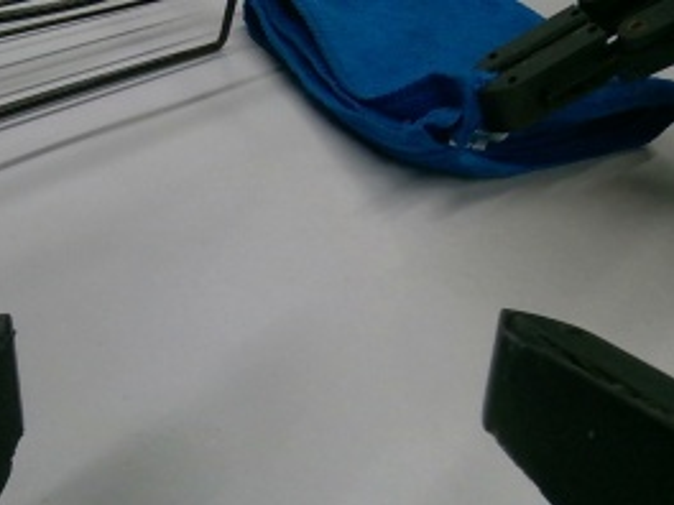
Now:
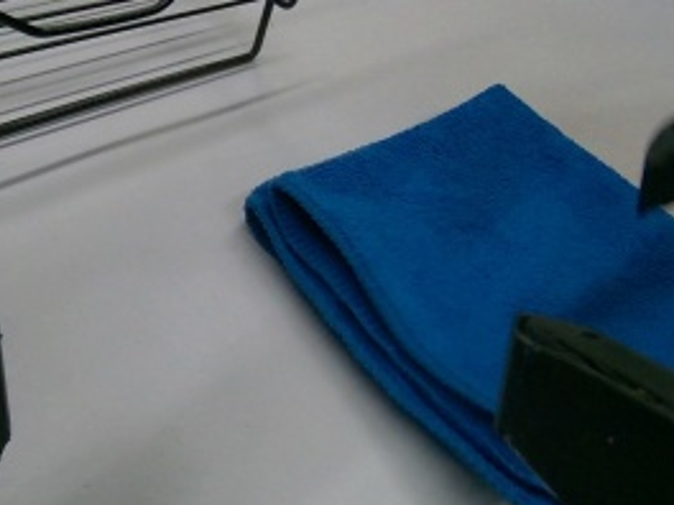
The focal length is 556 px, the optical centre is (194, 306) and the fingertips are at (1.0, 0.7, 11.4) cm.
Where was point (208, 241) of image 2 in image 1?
[180, 235]
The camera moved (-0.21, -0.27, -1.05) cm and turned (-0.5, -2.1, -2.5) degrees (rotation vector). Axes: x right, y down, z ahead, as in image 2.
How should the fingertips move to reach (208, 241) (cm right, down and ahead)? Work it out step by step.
In image 1: (180, 235)
Lens distortion: small
With the camera's turn undone = (180, 235) rotated by (0.5, 2.1, 2.5) degrees = (204, 230)
Disparity in y = 230 - 241 = -11 px
Pixels from centre = 230 - 306 = -76 px
Depth = (focal length · move down - pixels from centre · move ahead) / disparity = (556 · (-0.27) - (-76) · (-1.05)) / (-11) = (-150.12 - 79.8) / (-11) = -229.92 / (-11) = 20.9 cm
Right of the camera = (x - centre x) · depth / focal length = (208 - 194) · 20.9 / 556 = 0.5 cm
Down from the camera = (y - centre y) · depth / focal length = (241 - 306) · 20.9 / 556 = -2.4 cm
From the fingertips = (right, down, depth) - fingertips = (0.5, -2.4, 20.9) - (1.0, 0.7, 11.4) = (-0.5, -3.1, 9.5) cm
Between the fingers? no
